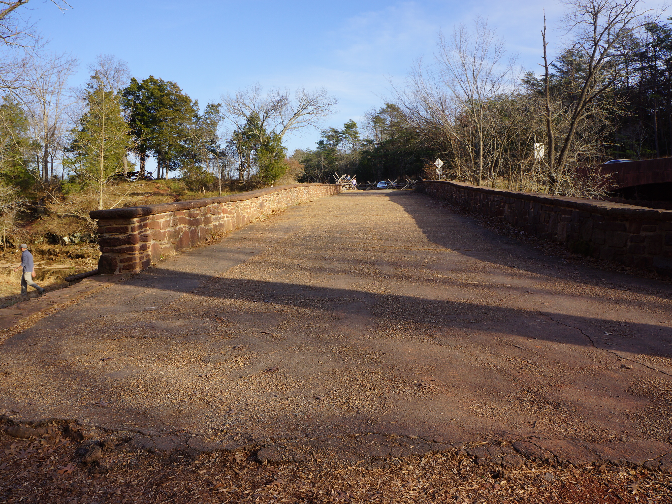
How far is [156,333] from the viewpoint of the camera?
4.03 metres

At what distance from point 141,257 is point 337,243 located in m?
3.60

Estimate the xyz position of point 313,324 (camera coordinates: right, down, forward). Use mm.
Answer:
(-211, 659, 4238)

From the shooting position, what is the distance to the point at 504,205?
34.9 ft

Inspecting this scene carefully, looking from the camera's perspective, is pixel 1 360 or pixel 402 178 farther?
pixel 402 178

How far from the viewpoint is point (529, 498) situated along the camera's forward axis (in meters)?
1.97

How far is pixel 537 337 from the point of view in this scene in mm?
3864

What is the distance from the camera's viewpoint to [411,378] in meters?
3.07

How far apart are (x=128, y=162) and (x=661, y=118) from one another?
131ft

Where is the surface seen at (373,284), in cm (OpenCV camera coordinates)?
(46, 40, 576)

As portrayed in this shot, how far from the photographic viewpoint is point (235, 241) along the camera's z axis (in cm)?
927

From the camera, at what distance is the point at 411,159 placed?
53343 mm

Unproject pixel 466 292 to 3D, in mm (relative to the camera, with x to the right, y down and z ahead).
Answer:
(1479, 459, 5345)

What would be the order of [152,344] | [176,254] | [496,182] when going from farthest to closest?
[496,182] > [176,254] > [152,344]

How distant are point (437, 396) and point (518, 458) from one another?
2.17 feet

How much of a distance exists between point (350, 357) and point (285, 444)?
121cm

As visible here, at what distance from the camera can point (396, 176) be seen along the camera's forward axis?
6083 cm

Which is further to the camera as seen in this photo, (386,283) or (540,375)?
(386,283)

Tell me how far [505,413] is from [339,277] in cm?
369

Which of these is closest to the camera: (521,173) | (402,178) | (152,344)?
(152,344)

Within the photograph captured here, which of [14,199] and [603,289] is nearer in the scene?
[603,289]

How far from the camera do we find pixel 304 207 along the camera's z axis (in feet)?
57.5

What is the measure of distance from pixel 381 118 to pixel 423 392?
70640 mm
